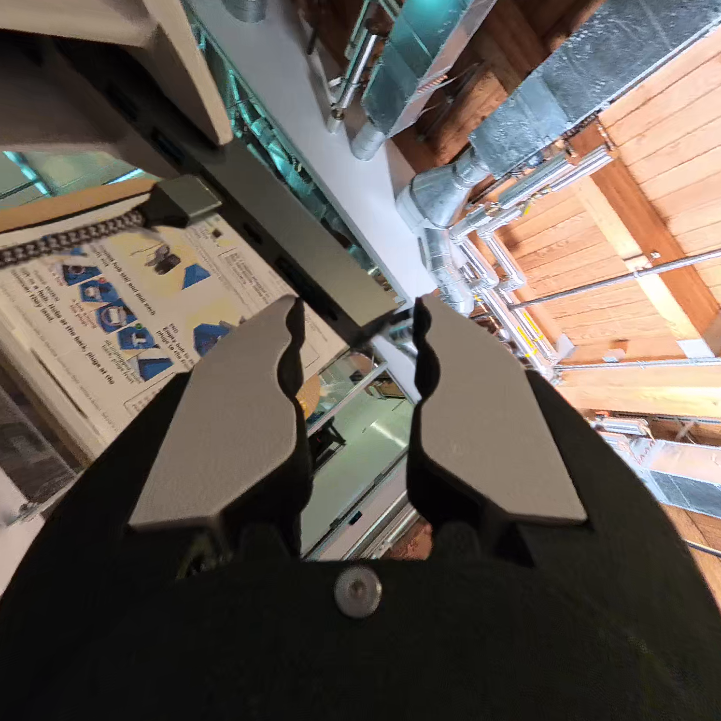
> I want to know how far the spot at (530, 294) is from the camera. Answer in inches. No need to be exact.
136 in
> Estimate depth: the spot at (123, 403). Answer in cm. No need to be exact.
36 cm
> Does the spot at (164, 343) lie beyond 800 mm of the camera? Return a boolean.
false
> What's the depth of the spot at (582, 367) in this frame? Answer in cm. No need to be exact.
305 cm
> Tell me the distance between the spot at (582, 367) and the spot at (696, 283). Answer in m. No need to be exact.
0.97 m
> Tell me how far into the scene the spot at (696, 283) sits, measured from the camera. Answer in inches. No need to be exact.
90 in
